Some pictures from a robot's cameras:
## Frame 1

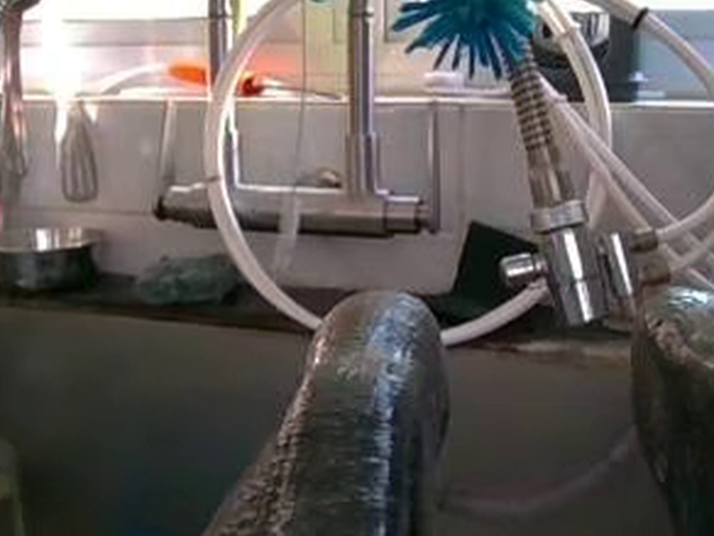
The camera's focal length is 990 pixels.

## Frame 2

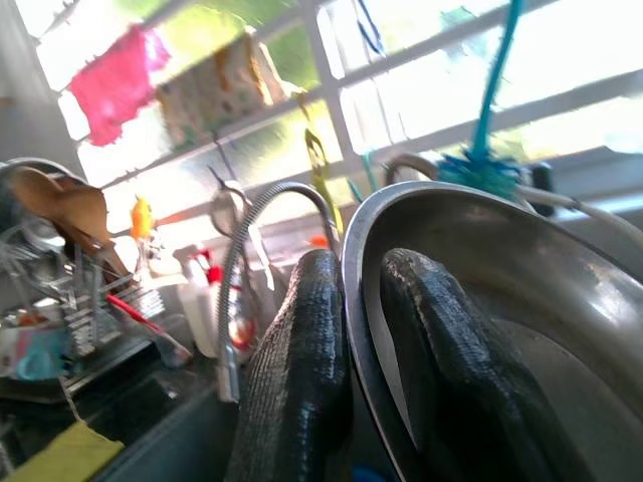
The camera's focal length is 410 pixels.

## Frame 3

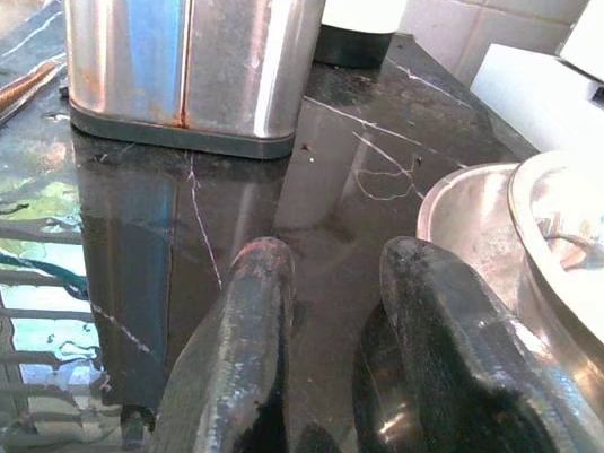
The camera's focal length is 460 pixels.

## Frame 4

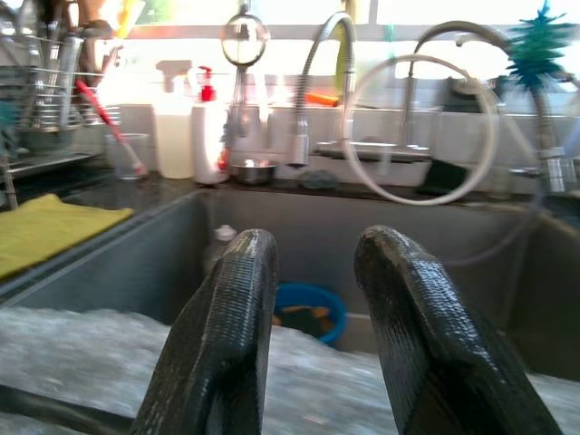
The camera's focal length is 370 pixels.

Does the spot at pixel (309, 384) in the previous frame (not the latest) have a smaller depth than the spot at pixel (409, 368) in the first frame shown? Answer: no
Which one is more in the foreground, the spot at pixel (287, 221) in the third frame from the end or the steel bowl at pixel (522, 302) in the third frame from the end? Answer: the steel bowl at pixel (522, 302) in the third frame from the end
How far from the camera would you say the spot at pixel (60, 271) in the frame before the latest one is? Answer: around 143 millimetres
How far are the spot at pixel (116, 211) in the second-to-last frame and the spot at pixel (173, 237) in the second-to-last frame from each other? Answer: around 26 millimetres
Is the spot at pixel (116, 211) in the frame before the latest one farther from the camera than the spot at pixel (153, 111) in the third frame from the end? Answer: no
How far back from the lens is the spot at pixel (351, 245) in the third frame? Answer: around 190 millimetres
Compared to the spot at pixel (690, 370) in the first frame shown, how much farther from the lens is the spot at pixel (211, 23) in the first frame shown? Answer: around 541 millimetres
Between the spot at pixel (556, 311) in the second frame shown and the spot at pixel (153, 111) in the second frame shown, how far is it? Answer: around 744 millimetres
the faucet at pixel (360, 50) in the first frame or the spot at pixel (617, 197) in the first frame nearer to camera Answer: the spot at pixel (617, 197) in the first frame
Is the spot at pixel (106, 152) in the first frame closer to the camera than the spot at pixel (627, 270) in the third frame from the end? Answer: no
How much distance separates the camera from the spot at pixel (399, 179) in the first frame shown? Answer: around 608 millimetres
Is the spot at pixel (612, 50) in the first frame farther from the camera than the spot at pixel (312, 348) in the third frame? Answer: yes
